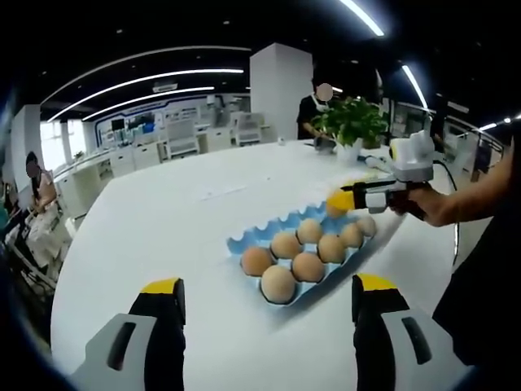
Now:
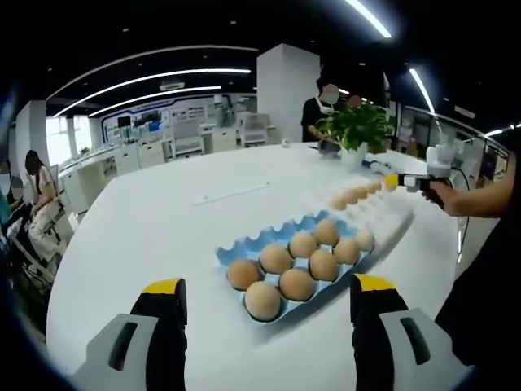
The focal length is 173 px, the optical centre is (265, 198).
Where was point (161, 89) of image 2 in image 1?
[154, 90]
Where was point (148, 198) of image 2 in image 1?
[150, 196]
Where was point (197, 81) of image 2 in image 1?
[190, 81]
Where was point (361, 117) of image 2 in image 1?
[356, 113]
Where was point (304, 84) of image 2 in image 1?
[296, 83]
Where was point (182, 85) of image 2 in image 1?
[175, 87]
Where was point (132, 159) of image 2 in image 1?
[127, 161]
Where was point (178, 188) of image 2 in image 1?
[179, 186]
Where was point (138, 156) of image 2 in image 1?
[134, 159]
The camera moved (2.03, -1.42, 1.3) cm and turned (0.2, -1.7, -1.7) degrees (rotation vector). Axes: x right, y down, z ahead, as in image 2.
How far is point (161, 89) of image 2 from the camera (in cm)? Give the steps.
In image 1: (154, 90)
Lens distortion: too large to triangulate
Depth by eye ≈ 429.2 cm
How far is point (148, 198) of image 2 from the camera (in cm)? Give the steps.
In image 1: (150, 196)
Lens distortion: too large to triangulate
Depth by eye ≈ 47.4 cm
